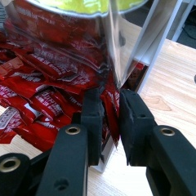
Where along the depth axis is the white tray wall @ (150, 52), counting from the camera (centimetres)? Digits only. 10.7
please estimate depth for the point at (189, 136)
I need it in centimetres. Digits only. 22.7
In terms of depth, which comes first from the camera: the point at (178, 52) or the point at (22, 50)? point at (22, 50)
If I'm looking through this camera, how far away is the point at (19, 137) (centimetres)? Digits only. 20.5
